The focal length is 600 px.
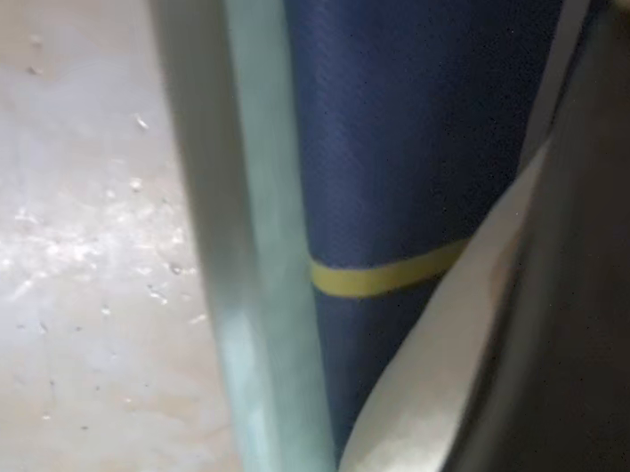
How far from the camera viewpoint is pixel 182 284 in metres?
0.181

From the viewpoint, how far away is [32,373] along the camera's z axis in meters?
0.164

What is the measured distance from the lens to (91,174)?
175mm

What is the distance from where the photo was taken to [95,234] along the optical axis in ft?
0.568

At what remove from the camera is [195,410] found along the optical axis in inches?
7.03

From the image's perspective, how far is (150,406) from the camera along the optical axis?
17.4 centimetres

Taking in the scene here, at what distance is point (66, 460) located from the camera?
6.51 inches

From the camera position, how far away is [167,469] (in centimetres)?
17.5
